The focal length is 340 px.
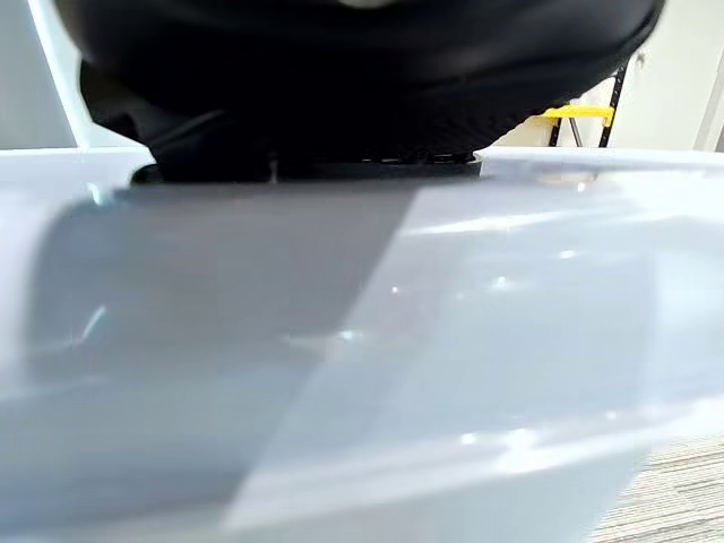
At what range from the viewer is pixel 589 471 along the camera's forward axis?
0.071 meters

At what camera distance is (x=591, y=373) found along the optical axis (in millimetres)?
67

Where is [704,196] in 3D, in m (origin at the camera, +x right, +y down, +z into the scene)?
(0.083, -0.020, 0.081)

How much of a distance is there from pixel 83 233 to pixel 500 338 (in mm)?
82

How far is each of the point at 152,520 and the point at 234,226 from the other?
0.172ft

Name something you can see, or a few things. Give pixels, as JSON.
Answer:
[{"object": "box wall", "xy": [396, 375]}]

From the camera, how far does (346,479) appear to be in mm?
63

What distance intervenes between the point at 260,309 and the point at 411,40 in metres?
0.046

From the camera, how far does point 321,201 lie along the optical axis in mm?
71

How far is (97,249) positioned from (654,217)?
0.116 m

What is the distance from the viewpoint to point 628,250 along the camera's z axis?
72mm

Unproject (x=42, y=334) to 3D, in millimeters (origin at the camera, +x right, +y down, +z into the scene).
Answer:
(-53, 9, 56)

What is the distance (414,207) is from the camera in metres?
0.072

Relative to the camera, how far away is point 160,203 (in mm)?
68

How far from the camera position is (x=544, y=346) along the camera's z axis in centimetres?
6.6
